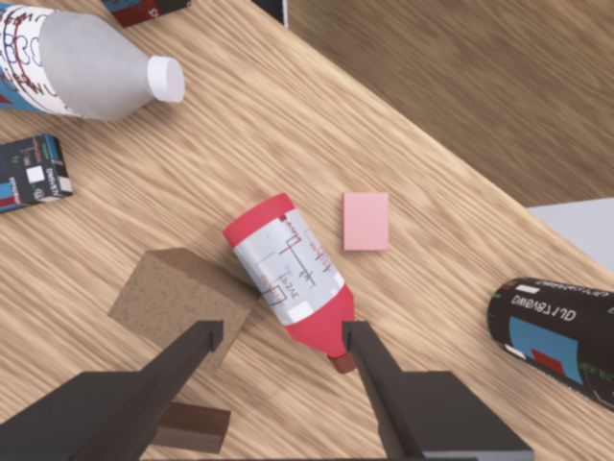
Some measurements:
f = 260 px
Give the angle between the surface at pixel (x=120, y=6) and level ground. ~90 degrees
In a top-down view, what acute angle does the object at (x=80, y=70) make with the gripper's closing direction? ~6 degrees
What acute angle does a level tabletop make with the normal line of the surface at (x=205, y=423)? ~0 degrees
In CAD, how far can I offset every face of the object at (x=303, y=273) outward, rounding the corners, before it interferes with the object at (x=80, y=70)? ~4.2 inches
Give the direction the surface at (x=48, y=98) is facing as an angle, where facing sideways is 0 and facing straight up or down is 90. ~25 degrees
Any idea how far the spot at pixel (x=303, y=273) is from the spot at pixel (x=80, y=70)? ~7.9 inches
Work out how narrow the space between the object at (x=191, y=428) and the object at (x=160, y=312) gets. ~2.4 inches
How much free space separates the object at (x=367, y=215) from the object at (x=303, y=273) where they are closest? ~0.8 inches
